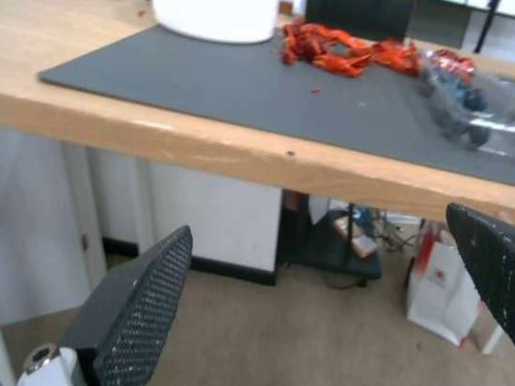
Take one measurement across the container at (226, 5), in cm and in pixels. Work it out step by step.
Physical size ≈ 18.3 cm
Edge pixels: (153, 5), (278, 5)
Apparent size = 278 - 153 = 125 px
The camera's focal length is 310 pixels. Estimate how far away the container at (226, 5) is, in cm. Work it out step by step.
Distance = focal length * physical size / apparent size = 310 * 18.3 / 125 = 45.4 cm
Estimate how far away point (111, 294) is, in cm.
8.2
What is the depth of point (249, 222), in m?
1.10
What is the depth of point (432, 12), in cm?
256.5
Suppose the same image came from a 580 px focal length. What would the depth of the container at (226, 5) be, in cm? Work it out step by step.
Distance = focal length * physical size / apparent size = 580 * 18.3 / 125 = 84.9 cm
